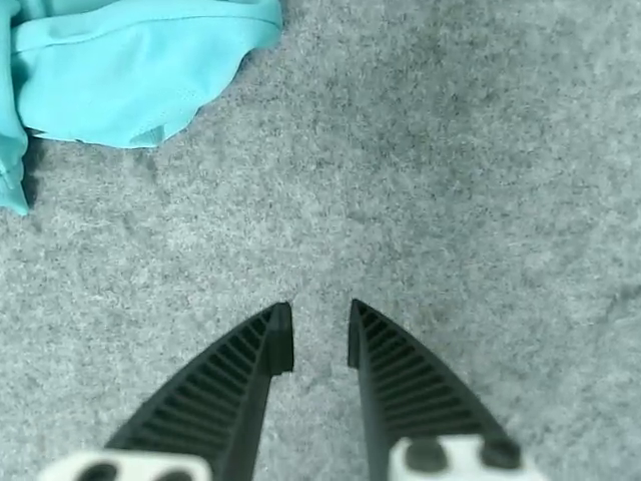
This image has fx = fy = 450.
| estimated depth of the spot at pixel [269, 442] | 227 mm |
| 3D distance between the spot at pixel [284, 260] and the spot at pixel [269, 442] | 94 mm |
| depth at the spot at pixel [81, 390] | 219 mm |
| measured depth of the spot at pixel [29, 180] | 199 mm |
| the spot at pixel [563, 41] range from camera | 195 mm |
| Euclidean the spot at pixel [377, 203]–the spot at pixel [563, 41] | 105 mm |
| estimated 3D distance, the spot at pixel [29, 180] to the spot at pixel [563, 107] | 237 mm |
